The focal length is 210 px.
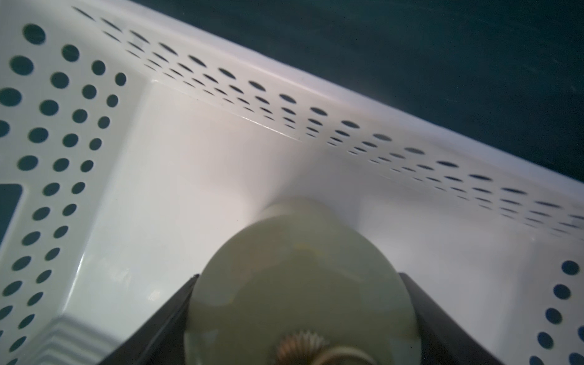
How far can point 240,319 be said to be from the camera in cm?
6.5

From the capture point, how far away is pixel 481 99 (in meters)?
0.152

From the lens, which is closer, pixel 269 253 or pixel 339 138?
pixel 269 253

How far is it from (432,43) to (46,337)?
345 mm

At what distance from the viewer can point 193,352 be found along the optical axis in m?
0.064

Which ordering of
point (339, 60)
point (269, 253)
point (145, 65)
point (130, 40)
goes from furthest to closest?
point (339, 60), point (145, 65), point (130, 40), point (269, 253)

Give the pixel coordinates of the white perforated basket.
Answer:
(217, 76)

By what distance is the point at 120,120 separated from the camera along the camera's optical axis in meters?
0.141

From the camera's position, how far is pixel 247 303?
6.6cm

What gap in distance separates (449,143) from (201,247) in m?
0.158

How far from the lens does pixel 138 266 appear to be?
0.515ft

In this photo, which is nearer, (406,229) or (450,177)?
(450,177)

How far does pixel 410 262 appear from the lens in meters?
0.156

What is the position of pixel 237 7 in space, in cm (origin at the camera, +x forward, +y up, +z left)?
(15.3, 12.4, 4.1)

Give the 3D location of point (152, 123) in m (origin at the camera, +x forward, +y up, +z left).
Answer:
(0.155, 0.042, 0.105)

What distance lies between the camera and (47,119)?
10.3 centimetres

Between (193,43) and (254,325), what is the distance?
0.295ft

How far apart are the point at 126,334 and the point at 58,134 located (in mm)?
137
